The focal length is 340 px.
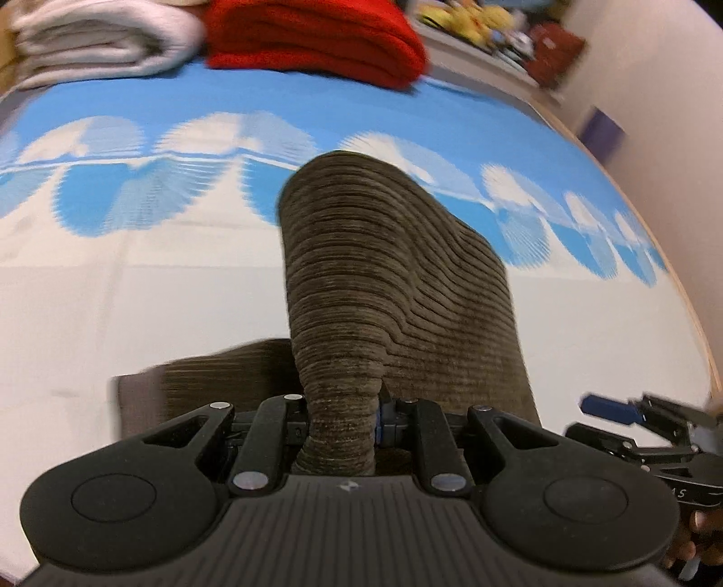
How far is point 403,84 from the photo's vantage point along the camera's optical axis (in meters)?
0.779

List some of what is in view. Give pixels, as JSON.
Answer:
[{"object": "pants", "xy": [384, 280]}]

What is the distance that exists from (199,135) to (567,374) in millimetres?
634

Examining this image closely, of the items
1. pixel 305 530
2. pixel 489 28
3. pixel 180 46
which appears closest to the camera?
pixel 305 530

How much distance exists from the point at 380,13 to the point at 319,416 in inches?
34.06

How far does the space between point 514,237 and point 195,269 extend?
494mm

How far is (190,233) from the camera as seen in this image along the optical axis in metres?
0.335

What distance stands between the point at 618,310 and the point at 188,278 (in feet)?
2.379

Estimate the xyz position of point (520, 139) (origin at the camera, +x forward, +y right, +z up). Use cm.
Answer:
(86.5, 51.2, 50.4)

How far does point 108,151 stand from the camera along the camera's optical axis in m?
0.362

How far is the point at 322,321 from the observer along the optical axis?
0.107 meters

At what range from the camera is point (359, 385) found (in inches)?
4.01

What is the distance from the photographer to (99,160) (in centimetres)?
34.8

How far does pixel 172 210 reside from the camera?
1.125ft

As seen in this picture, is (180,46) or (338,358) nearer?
(338,358)

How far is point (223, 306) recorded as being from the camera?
11.94 inches

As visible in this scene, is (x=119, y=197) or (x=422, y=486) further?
(x=119, y=197)

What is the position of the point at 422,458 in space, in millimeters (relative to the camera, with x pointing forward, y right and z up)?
(69, 15, -36)
